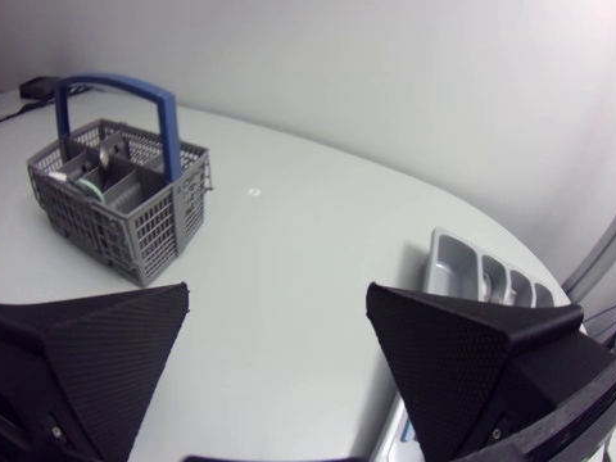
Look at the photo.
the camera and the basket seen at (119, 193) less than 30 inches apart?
yes
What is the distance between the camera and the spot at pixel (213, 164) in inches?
20.4
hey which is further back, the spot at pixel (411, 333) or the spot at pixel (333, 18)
spot at pixel (333, 18)
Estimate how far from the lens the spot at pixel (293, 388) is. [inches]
10.5
